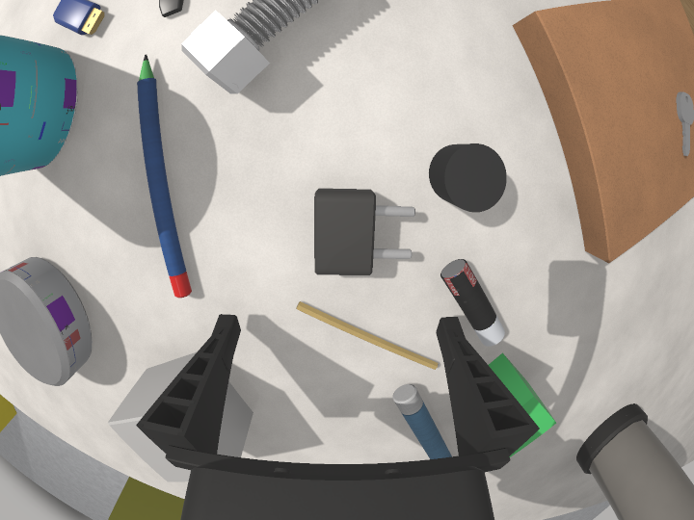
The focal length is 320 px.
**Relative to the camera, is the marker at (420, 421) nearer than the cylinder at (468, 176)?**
no

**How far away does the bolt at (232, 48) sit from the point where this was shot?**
I'd say 8.9 centimeters.

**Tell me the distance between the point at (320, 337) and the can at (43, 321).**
Close to 16.3 centimeters.

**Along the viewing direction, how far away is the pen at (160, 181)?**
It's roughly 12.5 centimeters from the lens.

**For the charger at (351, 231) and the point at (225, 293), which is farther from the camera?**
The point at (225, 293), I'd say.

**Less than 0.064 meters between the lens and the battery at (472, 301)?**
no

